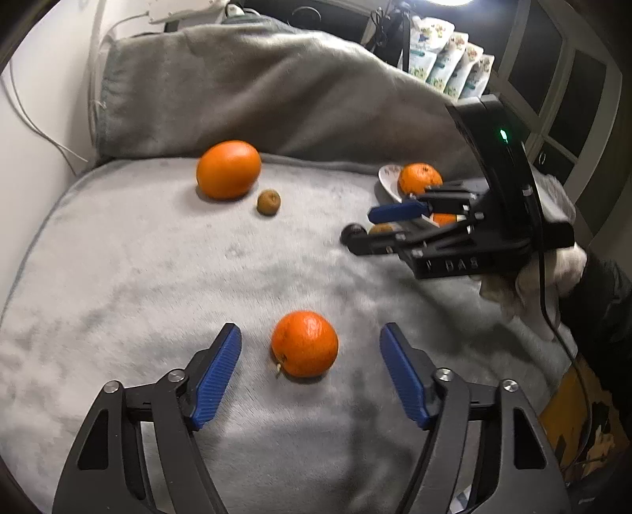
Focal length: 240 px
Input: What's the depth to point (264, 428)? Roughly is fine.
Output: Roughly 11 centimeters
Input: Point to a brown fruit. If something is missing from the image, reply "missing".
Output: (269, 202)
Input: How far away from the viewer does point (198, 185) sit? Roughly is fine.
Output: Roughly 25 centimeters
